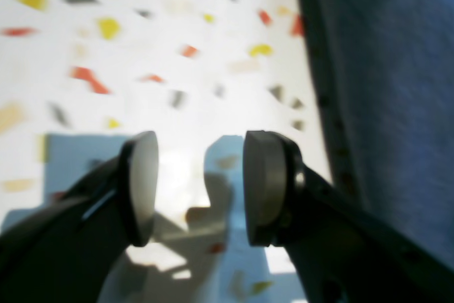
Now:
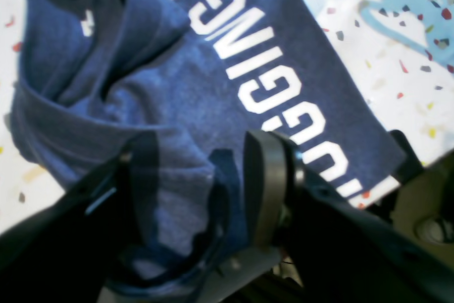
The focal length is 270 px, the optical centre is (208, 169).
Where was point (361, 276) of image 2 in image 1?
on the gripper
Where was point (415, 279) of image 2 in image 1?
on the gripper
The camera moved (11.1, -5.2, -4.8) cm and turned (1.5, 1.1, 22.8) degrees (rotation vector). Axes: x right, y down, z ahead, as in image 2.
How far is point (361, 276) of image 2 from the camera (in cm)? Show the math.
In image 1: it moves with the camera, so can't triangulate
Depth by eye ≈ 6.2 cm
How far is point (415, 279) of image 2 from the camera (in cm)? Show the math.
In image 1: it moves with the camera, so can't triangulate
Depth by eye ≈ 4.9 cm
